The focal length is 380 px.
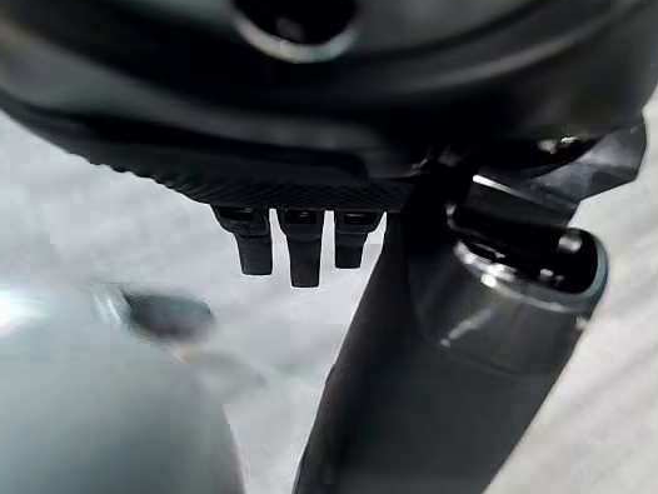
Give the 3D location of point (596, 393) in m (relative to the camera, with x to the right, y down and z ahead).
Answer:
(0.482, 0.264, 0.643)

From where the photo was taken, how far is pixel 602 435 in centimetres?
63.0

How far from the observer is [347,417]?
0.079 meters

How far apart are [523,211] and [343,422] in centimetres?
5.6

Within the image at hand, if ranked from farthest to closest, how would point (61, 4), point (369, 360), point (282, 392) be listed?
point (282, 392), point (369, 360), point (61, 4)

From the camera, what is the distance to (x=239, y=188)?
0.078 meters

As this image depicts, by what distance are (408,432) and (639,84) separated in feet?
0.224

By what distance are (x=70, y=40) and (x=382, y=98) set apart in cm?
3.8

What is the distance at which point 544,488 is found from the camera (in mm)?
593

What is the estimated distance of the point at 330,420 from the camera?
85 millimetres

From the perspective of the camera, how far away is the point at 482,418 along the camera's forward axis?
0.216 feet

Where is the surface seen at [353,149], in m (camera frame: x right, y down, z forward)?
(0.004, -0.015, 0.062)

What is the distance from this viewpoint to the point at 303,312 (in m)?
0.565

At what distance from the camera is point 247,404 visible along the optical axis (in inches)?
20.79

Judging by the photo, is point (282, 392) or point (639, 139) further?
point (282, 392)

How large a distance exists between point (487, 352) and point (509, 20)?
46 mm

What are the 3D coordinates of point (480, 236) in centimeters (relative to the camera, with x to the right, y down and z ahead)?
(2.6, -0.2, 6.3)

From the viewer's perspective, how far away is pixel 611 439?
63.3 centimetres

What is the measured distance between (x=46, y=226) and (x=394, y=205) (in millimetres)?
612

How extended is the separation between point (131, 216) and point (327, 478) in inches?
21.78

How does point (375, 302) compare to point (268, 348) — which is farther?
point (268, 348)

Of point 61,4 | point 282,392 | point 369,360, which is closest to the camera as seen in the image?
point 61,4
